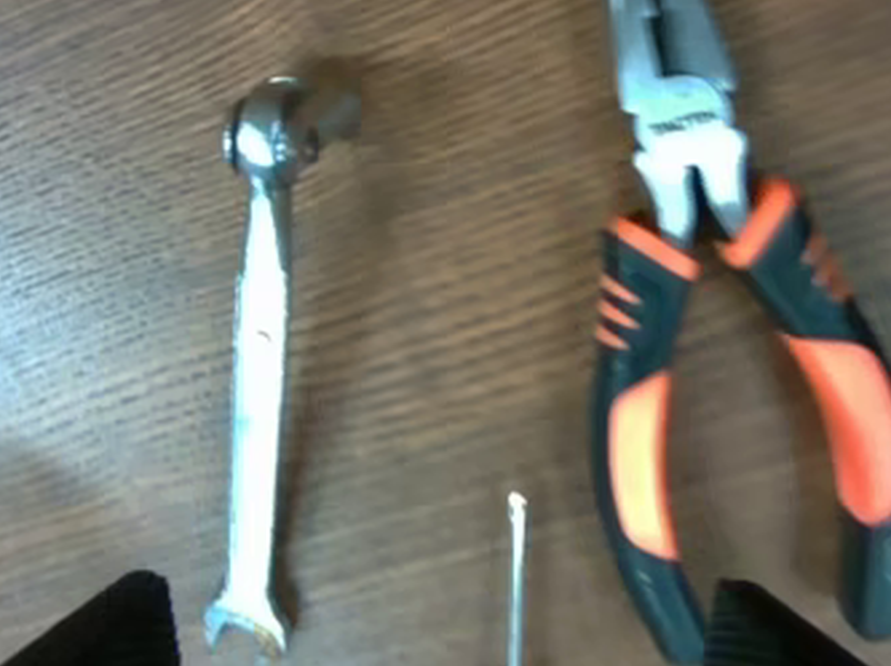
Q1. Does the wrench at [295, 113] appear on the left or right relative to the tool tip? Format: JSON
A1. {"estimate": "left"}

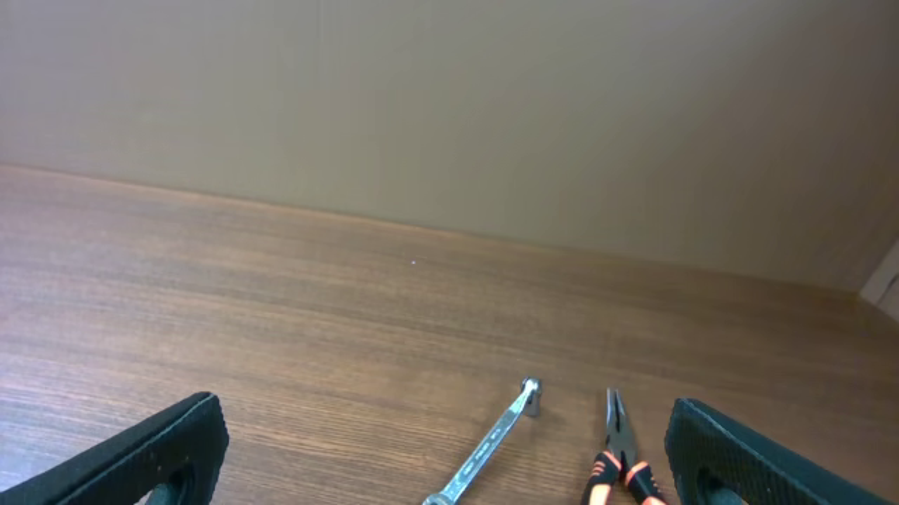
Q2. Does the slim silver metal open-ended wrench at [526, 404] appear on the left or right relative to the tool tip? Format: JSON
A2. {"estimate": "right"}

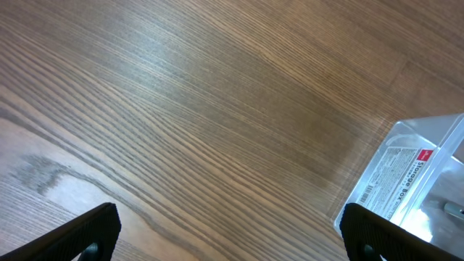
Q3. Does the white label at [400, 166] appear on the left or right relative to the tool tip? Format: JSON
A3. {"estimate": "right"}

